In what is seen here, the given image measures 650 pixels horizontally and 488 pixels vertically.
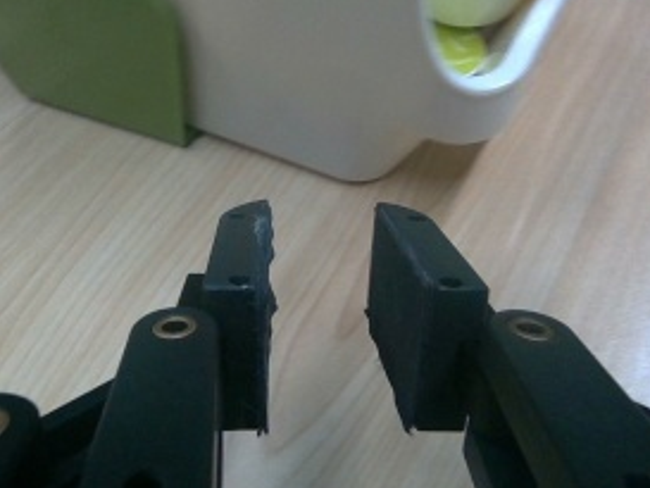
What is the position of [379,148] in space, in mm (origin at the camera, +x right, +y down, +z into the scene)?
(17, -30, 166)

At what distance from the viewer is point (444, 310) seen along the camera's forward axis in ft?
0.251

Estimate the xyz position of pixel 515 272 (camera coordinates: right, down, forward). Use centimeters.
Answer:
(5.7, 0.9, 16.4)

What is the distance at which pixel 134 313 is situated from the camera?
0.582ft

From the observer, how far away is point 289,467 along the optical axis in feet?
0.468

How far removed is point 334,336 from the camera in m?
0.161

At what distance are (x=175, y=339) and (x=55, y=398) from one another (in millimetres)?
123

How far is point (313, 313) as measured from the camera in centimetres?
16.7

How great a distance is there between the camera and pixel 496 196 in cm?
18.0

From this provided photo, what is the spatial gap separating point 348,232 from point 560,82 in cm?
10.1

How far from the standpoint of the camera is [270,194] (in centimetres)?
19.7

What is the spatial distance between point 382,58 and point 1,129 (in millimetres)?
222

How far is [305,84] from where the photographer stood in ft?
0.507

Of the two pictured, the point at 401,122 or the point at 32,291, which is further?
the point at 32,291

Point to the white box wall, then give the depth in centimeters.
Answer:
(329,53), 13.8 centimeters

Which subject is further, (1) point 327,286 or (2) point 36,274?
(2) point 36,274

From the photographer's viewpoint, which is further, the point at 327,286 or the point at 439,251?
the point at 327,286

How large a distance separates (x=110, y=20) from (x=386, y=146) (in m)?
0.102
